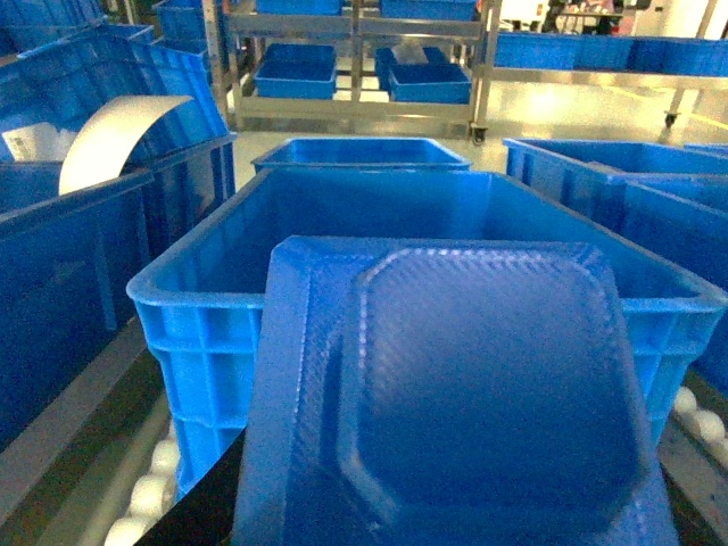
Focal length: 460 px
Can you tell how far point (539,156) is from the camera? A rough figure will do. ~846 mm
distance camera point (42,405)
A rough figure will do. ~391 mm
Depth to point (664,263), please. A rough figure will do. ~288 mm
